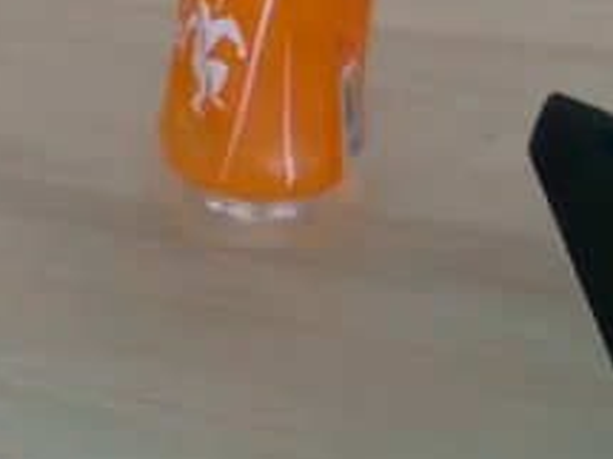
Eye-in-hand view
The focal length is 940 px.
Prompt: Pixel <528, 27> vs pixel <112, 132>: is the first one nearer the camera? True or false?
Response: false

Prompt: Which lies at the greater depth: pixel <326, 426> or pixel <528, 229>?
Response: pixel <528, 229>

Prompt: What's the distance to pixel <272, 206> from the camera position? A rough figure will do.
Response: 301 millimeters

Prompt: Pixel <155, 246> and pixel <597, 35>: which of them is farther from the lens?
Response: pixel <597, 35>

